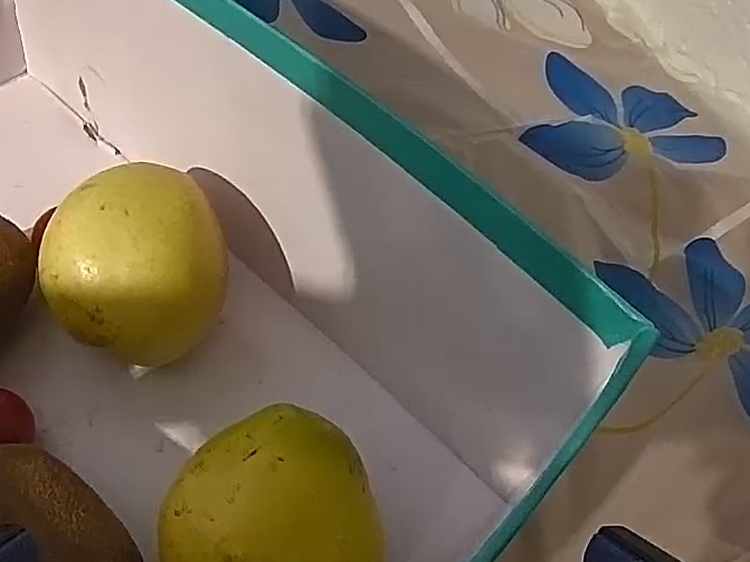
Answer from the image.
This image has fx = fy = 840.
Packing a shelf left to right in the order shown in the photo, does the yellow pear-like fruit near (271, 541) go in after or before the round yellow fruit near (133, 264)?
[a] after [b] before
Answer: a
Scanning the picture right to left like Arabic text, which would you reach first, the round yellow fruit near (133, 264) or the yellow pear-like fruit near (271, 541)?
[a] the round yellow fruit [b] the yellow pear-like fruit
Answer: b
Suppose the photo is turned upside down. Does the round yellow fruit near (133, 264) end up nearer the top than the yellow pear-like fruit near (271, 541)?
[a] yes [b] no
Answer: b
